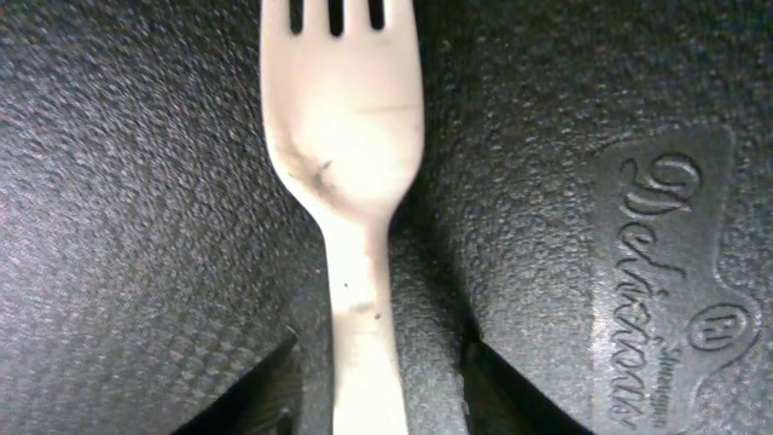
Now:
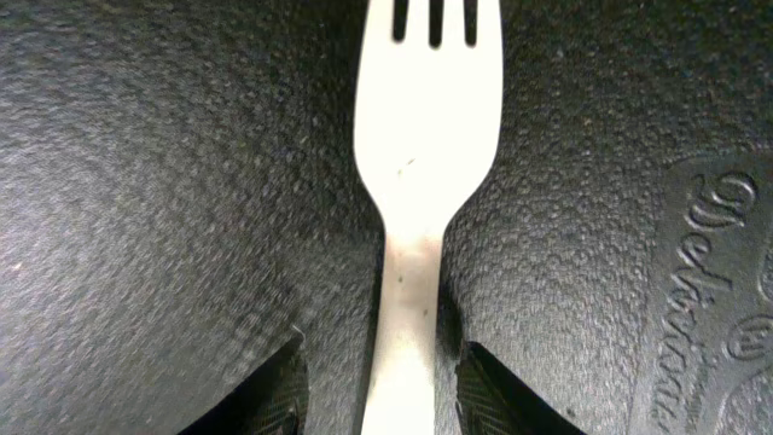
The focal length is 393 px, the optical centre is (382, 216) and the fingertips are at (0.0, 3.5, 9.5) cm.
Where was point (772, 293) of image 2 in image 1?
[730, 279]
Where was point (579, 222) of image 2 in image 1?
[500, 221]
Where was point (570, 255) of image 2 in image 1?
[497, 256]
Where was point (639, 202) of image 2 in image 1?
[564, 194]
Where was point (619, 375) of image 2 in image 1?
[572, 373]
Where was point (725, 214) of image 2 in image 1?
[666, 200]
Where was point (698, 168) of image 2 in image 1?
[627, 152]
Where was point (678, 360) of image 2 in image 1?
[635, 355]
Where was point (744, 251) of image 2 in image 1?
[694, 238]
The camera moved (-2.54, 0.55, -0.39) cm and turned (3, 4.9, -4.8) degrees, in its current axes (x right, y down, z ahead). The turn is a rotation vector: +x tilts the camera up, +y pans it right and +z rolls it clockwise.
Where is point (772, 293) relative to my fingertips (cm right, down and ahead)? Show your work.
Same point in image 1: (730, 279)
Lens distortion: small
Without the rotation = (730, 279) rotated by (-3, -4.9, 4.8) degrees = (671, 321)
Parallax in x = 671 - 772 = -101 px
Pixels from centre = 671 - 382 = 289 px
Depth = (focal length · move right - pixels from centre · move ahead) / parallax = (393 · (-2.54) - 289 · (-0.39)) / (-101) = (-998.22 - (-112.71)) / (-101) = -885.51 / (-101) = 8.8 cm
Right of the camera = (x - centre x) · depth / focal length = (772 - 382) · 8.8 / 393 = 8.7 cm
Down from the camera = (y - centre y) · depth / focal length = (293 - 216) · 8.8 / 393 = 1.7 cm
Offset = (right, down, depth) - fingertips = (8.7, 1.7, 8.8) - (0.0, 3.5, 9.5) = (8.7, -1.8, -0.7) cm
Would the fingertips close on that exact spot? no
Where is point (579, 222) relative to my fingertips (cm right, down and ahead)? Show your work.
Same point in image 1: (500, 221)
Lens distortion: small
Without the rotation = (500, 221) rotated by (-3, -4.9, 4.8) degrees = (463, 250)
Parallax in x = 463 - 579 = -116 px
Pixels from centre = 463 - 382 = 81 px
Depth = (focal length · move right - pixels from centre · move ahead) / parallax = (393 · (-2.54) - 81 · (-0.39)) / (-116) = (-998.22 - (-31.59)) / (-116) = -966.63 / (-116) = 8.3 cm
Right of the camera = (x - centre x) · depth / focal length = (579 - 382) · 8.3 / 393 = 4.2 cm
Down from the camera = (y - centre y) · depth / focal length = (222 - 216) · 8.3 / 393 = 0.1 cm
Offset = (right, down, depth) - fingertips = (4.2, 0.1, 8.3) - (0.0, 3.5, 9.5) = (4.2, -3.4, -1.2) cm
Would the fingertips close on that exact spot? no
